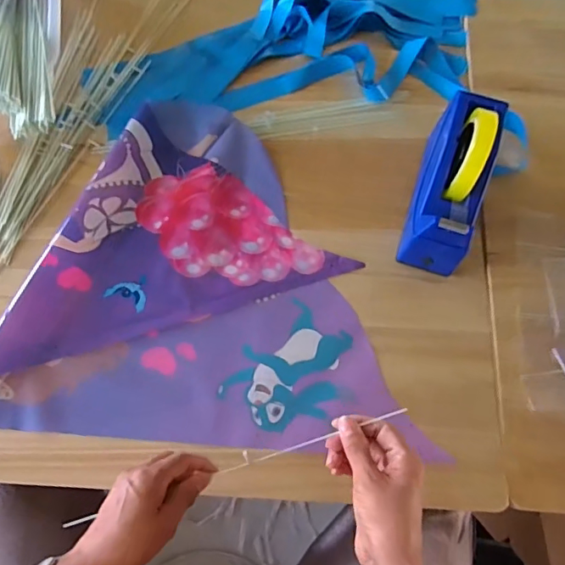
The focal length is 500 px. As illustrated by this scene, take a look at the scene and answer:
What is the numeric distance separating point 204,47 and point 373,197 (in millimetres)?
349

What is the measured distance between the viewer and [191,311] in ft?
2.010

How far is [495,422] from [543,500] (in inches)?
4.06

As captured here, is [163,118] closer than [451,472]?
No

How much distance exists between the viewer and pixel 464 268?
2.221ft

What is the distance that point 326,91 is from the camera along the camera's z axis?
771 mm

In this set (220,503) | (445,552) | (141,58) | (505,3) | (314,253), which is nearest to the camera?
(445,552)

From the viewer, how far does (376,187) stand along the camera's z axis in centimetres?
70.7

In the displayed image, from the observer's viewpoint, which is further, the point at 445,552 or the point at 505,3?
the point at 505,3

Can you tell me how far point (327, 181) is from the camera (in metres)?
0.710

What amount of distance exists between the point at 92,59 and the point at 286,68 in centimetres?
28.7

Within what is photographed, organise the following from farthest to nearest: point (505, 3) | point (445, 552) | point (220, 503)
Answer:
point (220, 503), point (505, 3), point (445, 552)

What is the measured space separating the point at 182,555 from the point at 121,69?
2.949 feet

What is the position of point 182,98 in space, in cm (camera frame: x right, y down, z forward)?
(-14.4, -25.7, 72.9)

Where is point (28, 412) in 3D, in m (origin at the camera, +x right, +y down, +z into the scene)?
(-0.294, 0.151, 0.542)

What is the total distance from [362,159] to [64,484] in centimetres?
57.5

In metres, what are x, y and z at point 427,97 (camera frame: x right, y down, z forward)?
(0.206, -0.263, 0.777)

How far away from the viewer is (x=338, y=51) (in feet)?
2.608

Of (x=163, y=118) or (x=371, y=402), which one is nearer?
(x=371, y=402)

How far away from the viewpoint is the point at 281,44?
79.8 centimetres

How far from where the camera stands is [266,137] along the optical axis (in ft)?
2.377

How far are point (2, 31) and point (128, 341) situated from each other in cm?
45.0

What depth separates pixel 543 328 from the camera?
64.0cm
